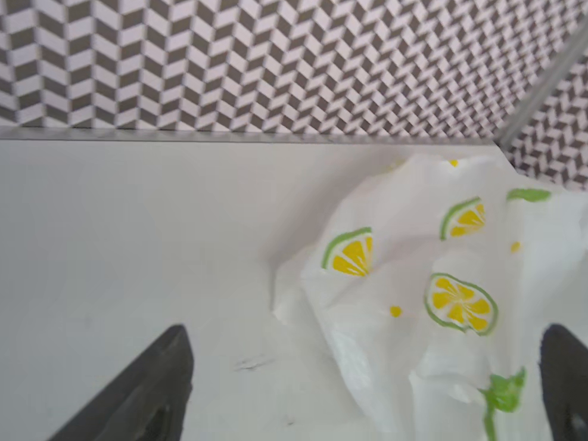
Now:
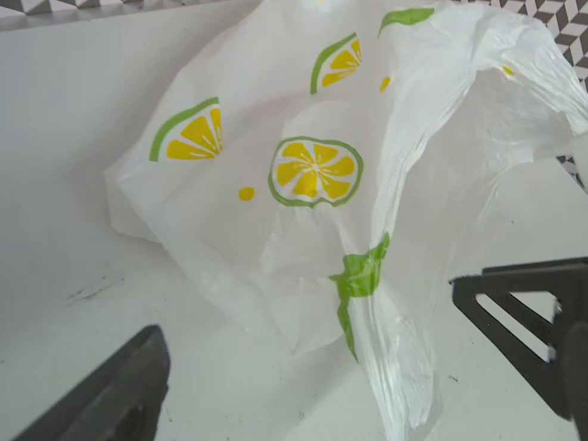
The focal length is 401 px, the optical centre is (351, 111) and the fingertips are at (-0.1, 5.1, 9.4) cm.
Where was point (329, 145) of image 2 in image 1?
[467, 287]
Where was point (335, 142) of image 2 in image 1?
[472, 285]
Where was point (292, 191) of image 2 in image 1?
[447, 315]
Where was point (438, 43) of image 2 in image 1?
[555, 221]
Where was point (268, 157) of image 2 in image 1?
[422, 284]
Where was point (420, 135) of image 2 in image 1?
[543, 293]
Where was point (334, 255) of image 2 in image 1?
[483, 374]
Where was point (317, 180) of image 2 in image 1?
[463, 312]
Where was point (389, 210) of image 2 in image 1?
[523, 348]
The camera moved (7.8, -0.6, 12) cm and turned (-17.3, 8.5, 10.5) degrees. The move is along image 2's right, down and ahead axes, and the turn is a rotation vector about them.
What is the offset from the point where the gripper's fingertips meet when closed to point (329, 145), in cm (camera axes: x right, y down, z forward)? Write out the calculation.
Match in image 1: (467, 287)
Lens distortion: small
Without the rotation = (467, 287) rotated by (17.3, -8.5, -10.5) degrees = (415, 137)
Parallax in x = 415 - 329 = 86 px
Pixels from centre = 415 - 351 = 64 px
Depth = (focal length * move right - pixels from centre * move ahead) / parallax = (401 * 7.8 - 64 * 12) / 86 = (3127.8 - 768) / 86 = 2359.8 / 86 = 27.4 cm
Right of the camera = (x - centre x) * depth / focal length = (329 - 351) * 27.4 / 401 = -1.5 cm
Down from the camera = (y - centre y) * depth / focal length = (145 - 111) * 27.4 / 401 = 2.3 cm
From the fingertips = (right, down, depth) - fingertips = (-1.5, 2.3, 27.4) - (-0.1, 5.1, 9.4) = (-1.4, -2.8, 18.0) cm
Between the fingers? no
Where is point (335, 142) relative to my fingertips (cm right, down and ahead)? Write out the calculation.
Match in image 1: (472, 285)
Lens distortion: small
Without the rotation = (472, 285) rotated by (17.3, -8.5, -10.5) degrees = (419, 135)
Parallax in x = 419 - 335 = 84 px
Pixels from centre = 419 - 351 = 68 px
Depth = (focal length * move right - pixels from centre * move ahead) / parallax = (401 * 7.8 - 68 * 12) / 84 = (3127.8 - 816) / 84 = 2311.8 / 84 = 27.5 cm
Right of the camera = (x - centre x) * depth / focal length = (335 - 351) * 27.5 / 401 = -1.1 cm
Down from the camera = (y - centre y) * depth / focal length = (142 - 111) * 27.5 / 401 = 2.1 cm
From the fingertips = (right, down, depth) - fingertips = (-1.1, 2.1, 27.5) - (-0.1, 5.1, 9.4) = (-1.0, -3.0, 18.1) cm
Between the fingers? no
